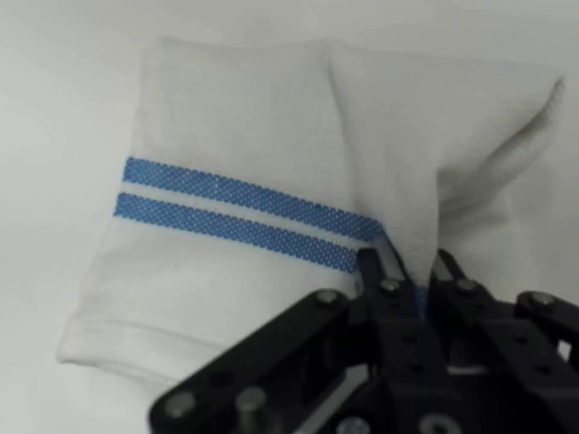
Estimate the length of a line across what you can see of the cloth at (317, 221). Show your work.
True size ≈ 17.3 cm
Endpoints: (118, 197), (519, 246)
Apparent size = √((519 − 118)² + (246 − 197)²) = 404 px
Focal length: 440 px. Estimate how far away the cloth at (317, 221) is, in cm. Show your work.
Depth = focal length × true size ÷ apparent size = 440 × 17.3 ÷ 404 = 18.8 cm
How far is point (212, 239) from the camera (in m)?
0.192
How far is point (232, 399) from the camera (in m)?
0.087
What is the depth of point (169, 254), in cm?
19.5
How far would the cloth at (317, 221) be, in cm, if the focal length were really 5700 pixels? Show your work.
Depth = focal length × true size ÷ apparent size = 5700 × 17.3 ÷ 404 = 244.1 cm
